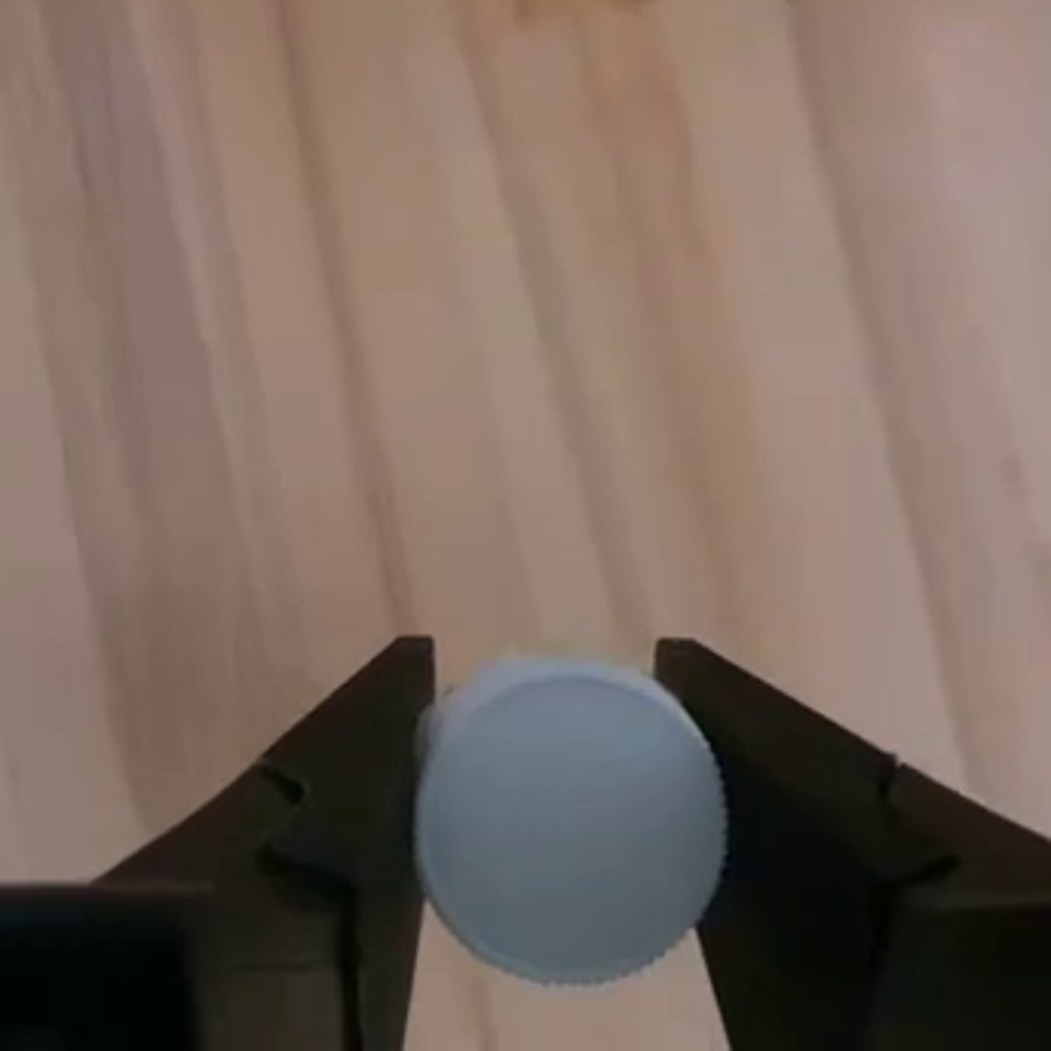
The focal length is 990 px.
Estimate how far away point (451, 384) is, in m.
0.174
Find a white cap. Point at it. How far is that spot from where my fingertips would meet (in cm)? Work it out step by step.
Where the fingertips would meet: pixel (558, 672), depth: about 10.9 cm
White cap: pixel (568, 801), depth: about 8.3 cm
Ahead = object depth - fingertip depth = 8.3 - 10.9 = -2.6 cm
Right of the fingertips: about -0.2 cm
Down from the fingertips: about 0.6 cm
Distance = sqrt(ahead^2 + right^2 + down^2) = sqrt((-2.6)^2 + (-0.2)^2 + 0.6^2) = 2.7 cm
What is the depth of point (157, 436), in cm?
16.9
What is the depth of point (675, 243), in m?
0.178
